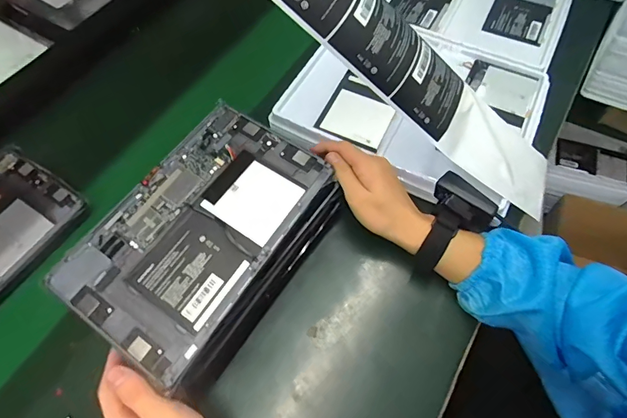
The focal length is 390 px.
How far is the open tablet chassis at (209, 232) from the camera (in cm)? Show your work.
Endpoints: (296, 145), (113, 346)
Real size ≈ 27.9 cm
Size in the image = √((296 − 113)² + (346 − 145)²) = 272 px
Depth = focal length × real size / size in the image = 390 × 27.9 / 272 = 40.0 cm
